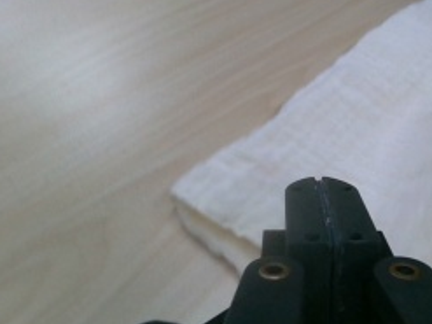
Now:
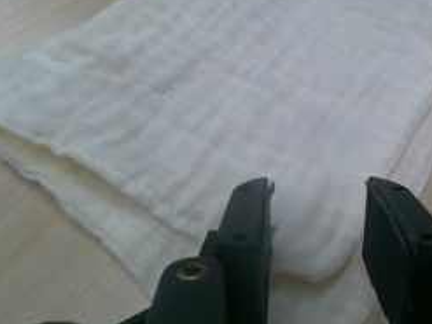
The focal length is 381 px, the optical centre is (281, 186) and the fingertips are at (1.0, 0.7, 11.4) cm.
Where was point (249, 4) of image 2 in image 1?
[356, 126]
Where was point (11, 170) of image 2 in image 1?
[203, 245]
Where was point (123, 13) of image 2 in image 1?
[272, 132]
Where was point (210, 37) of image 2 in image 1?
[331, 151]
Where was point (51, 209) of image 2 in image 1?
[234, 276]
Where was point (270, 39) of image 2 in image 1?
[372, 153]
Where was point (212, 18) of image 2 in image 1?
[332, 136]
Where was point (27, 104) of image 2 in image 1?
[216, 198]
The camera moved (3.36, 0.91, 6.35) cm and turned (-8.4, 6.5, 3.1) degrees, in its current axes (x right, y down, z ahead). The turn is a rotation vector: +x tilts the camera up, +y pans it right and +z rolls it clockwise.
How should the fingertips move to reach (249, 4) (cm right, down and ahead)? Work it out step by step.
Match in image 1: (356, 126)
Lens distortion: small
With the camera's turn undone = (356, 126) rotated by (8.4, -6.5, -3.1) degrees = (309, 65)
Parallax in y = 65 - 4 = 61 px
Pixels from centre = 65 - 186 = -121 px
Depth = (focal length * move down - pixels from centre * move ahead) / parallax = (381 * 0.91 - (-121) * 6.35) / 61 = (346.71 - (-768.35)) / 61 = 1115.06 / 61 = 18.3 cm
Right of the camera = (x - centre x) * depth / focal length = (249 - 281) * 18.3 / 381 = -1.5 cm
Down from the camera = (y - centre y) * depth / focal length = (4 - 186) * 18.3 / 381 = -8.7 cm
From the fingertips = (right, down, depth) - fingertips = (-1.5, -8.7, 18.3) - (1.0, 0.7, 11.4) = (-2.5, -9.4, 6.9) cm
Between the fingers? no
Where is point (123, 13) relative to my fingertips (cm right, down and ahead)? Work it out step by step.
Match in image 1: (272, 132)
Lens distortion: small
With the camera's turn undone = (272, 132) rotated by (8.4, -6.5, -3.1) degrees = (223, 74)
Parallax in x = 223 - 123 = 100 px
Pixels from centre = 223 - 281 = -58 px
Depth = (focal length * move right - pixels from centre * move ahead) / parallax = (381 * 3.36 - (-58) * 6.35) / 100 = (1280.16 - (-368.3)) / 100 = 1648.46 / 100 = 16.5 cm
Right of the camera = (x - centre x) * depth / focal length = (123 - 281) * 16.5 / 381 = -6.8 cm
Down from the camera = (y - centre y) * depth / focal length = (13 - 186) * 16.5 / 381 = -7.5 cm
From the fingertips = (right, down, depth) - fingertips = (-6.8, -7.5, 16.5) - (1.0, 0.7, 11.4) = (-7.8, -8.2, 5.1) cm
Between the fingers? no
